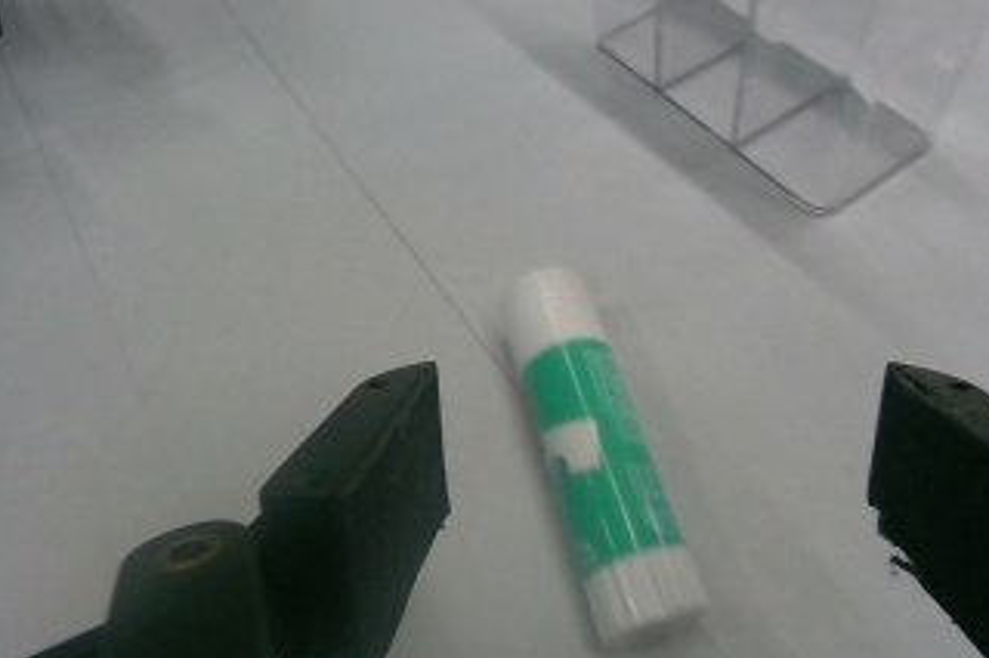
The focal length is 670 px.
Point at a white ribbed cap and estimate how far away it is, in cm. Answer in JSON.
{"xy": [551, 316], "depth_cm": 17.3}
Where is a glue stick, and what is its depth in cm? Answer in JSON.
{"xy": [647, 597], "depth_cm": 13.9}
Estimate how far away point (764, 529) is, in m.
0.169
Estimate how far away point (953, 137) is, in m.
0.235
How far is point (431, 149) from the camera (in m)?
0.245
